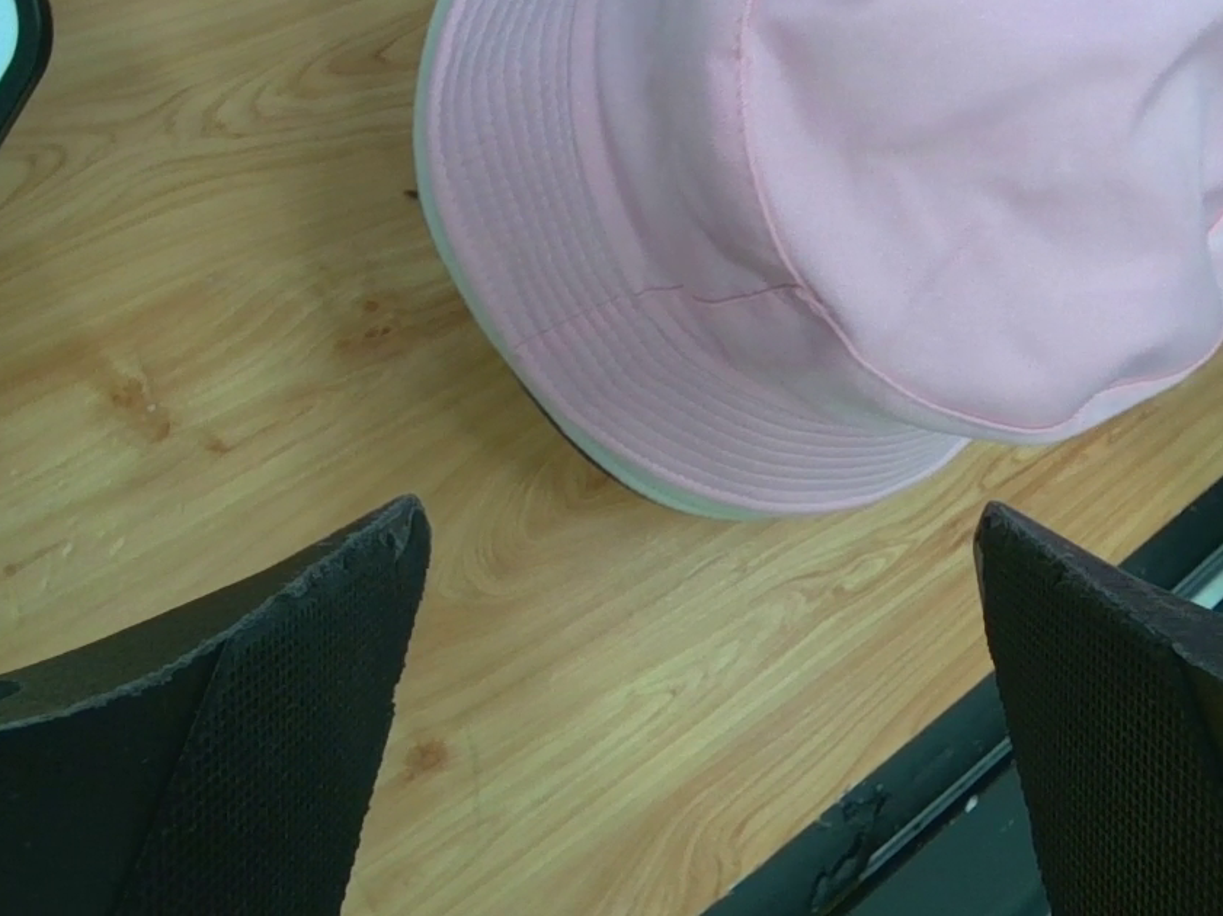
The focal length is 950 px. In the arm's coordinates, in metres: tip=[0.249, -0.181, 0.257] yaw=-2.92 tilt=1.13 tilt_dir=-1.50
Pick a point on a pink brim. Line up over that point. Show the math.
Pink brim: at (707, 438)
Spot straight below the gripper: (513, 583)
Gap right in the picture ≈ 0.035 m
Gap up in the picture ≈ 0.035 m
Picture right, in the arm's axes = (cos(yaw), sin(yaw)) = (cos(-2.92), sin(-2.92)) = (-0.976, -0.220)
Picture up, in the arm's axes = (-sin(yaw), cos(yaw)) = (0.220, -0.976)
Move = gap right * picture right + gap up * picture up = 0.035 * (-0.976, -0.220) + 0.035 * (0.220, -0.976) = (-0.026, -0.042) m
New position = tip + move = (0.249, -0.181) + (-0.026, -0.042) = (0.223, -0.223) m
Distance to move = sqrt((-0.026)^2 + (-0.042)^2) = 0.049 m
Lined up to begin with (within 0.02 m)? 0.049 >= 0.02, so no
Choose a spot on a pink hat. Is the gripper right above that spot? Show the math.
Pink hat: at (868, 121)
Spot straight below the gripper: (513, 583)
Gap right in the picture ≈ 0.038 m
Gap up in the picture ≈ 0.084 m
Picture right, in the arm's axes = (cos(yaw), sin(yaw)) = (cos(-2.92), sin(-2.92)) = (-0.976, -0.220)
Picture up, in the arm's axes = (-sin(yaw), cos(yaw)) = (0.220, -0.976)
Move = gap right * picture right + gap up * picture up = 0.038 * (-0.976, -0.220) + 0.084 * (0.220, -0.976) = (-0.019, -0.090) m
New position = tip + move = (0.249, -0.181) + (-0.019, -0.090) = (0.230, -0.271) m
Distance to move = sqrt((-0.019)^2 + (-0.090)^2) = 0.092 m
Lined up (within 0.02 m)? 0.092 >= 0.02, so no
